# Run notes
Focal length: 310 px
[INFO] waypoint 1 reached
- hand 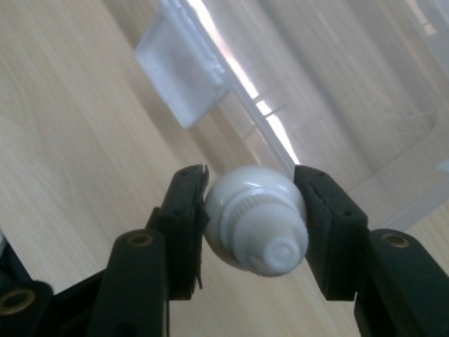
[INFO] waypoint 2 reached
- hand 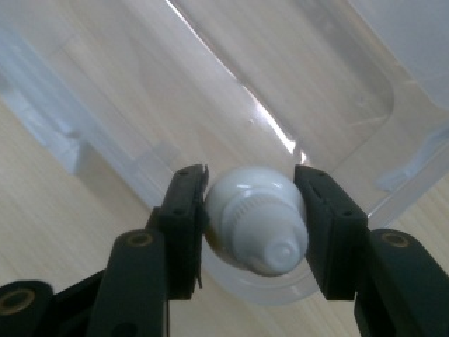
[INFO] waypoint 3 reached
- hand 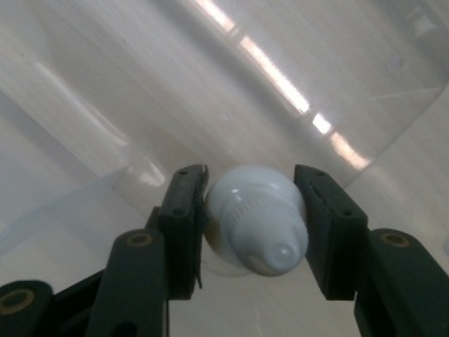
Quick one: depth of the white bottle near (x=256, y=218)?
about 77 millimetres
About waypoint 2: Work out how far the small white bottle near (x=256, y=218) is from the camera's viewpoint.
about 77 millimetres
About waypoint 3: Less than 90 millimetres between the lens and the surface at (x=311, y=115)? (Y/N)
N
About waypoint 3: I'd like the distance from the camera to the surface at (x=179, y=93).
about 157 millimetres
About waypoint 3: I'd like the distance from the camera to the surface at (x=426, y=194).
about 169 millimetres
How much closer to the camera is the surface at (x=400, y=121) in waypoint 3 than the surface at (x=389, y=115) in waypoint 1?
126 millimetres
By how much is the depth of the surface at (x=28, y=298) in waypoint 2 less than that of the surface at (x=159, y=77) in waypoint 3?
100 millimetres
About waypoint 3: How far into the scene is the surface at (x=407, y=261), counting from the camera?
about 62 millimetres
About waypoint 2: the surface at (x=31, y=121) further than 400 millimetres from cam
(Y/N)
N
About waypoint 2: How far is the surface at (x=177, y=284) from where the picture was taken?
about 77 millimetres
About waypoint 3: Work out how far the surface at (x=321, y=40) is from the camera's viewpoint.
about 153 millimetres
